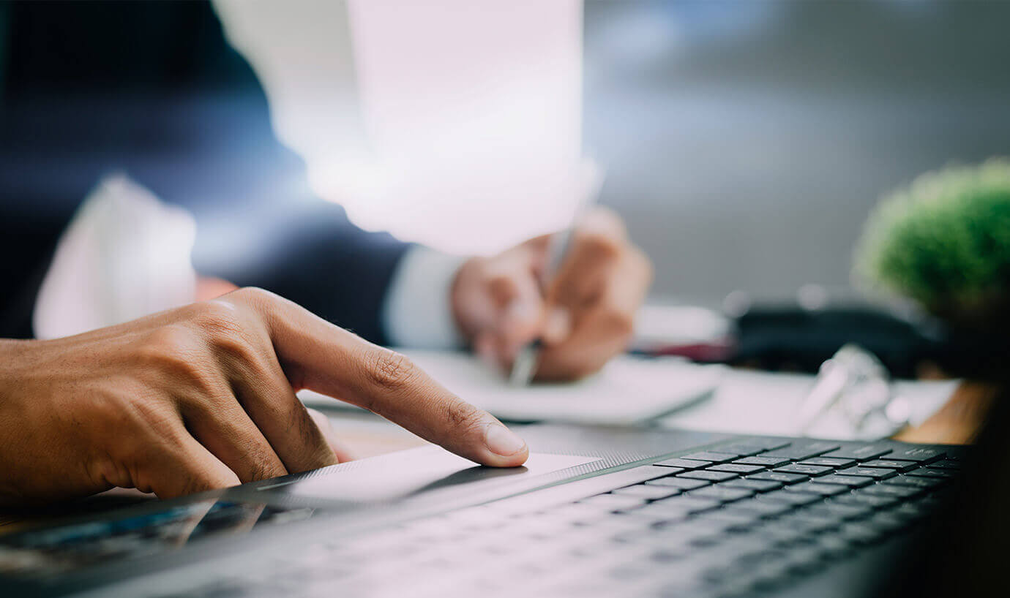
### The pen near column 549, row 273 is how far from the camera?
The depth is 0.529 meters.

